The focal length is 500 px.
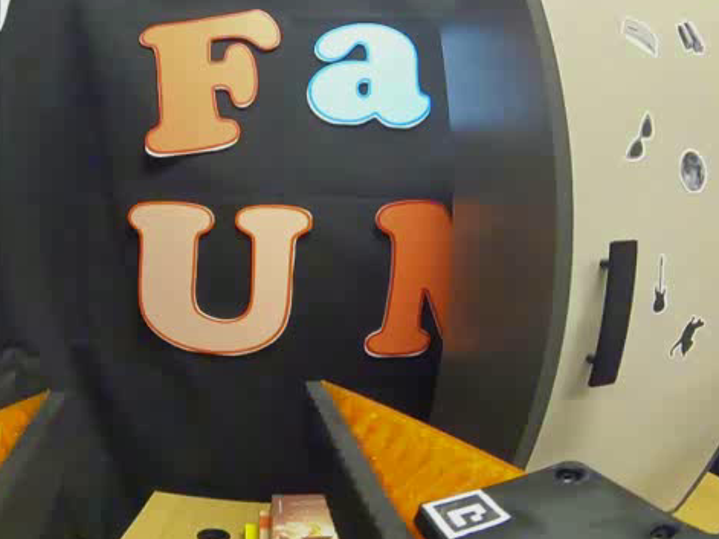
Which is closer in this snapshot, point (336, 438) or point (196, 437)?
point (336, 438)

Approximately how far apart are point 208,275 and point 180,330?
5.17 inches

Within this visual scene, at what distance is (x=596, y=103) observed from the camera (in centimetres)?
39.8

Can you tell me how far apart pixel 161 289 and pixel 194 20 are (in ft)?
2.003

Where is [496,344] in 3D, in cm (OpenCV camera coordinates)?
(16.5, 10.2, 55.5)

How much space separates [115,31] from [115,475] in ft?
3.655

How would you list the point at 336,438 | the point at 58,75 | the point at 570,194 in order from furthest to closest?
the point at 58,75 > the point at 570,194 > the point at 336,438

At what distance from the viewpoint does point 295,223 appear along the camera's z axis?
847 mm

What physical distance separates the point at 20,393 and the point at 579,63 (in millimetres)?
1058

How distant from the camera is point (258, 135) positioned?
83.6 cm

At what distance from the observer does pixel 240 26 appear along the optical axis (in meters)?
0.820

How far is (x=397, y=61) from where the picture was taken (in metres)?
0.852

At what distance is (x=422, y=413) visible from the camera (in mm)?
892

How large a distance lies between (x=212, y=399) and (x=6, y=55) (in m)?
0.911

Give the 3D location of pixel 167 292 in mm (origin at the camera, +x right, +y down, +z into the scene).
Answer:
(-347, 55, 847)

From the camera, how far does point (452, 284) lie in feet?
2.425

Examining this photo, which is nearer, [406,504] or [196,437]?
[406,504]

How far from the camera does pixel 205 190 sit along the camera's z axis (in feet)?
2.736

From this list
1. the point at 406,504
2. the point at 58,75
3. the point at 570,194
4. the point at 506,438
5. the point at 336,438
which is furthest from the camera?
the point at 58,75

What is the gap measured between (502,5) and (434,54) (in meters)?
0.432

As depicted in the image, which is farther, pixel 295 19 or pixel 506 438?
pixel 295 19

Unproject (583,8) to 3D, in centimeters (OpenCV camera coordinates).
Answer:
(24.9, -25.7, 38.5)

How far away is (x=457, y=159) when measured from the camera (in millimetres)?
703
